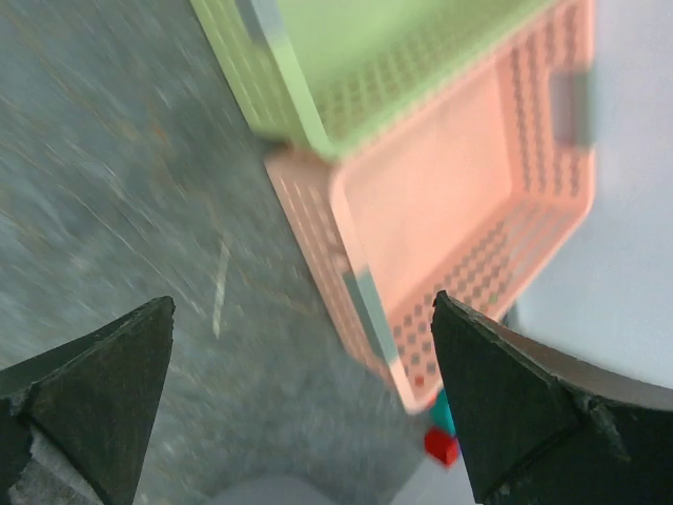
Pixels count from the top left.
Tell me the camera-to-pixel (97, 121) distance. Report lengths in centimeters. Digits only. 22.5
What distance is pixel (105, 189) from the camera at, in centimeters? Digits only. 23.5
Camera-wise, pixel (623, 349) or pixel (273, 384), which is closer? pixel (273, 384)
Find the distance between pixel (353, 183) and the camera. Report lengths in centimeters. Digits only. 35.0
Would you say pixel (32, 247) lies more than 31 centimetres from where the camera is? No
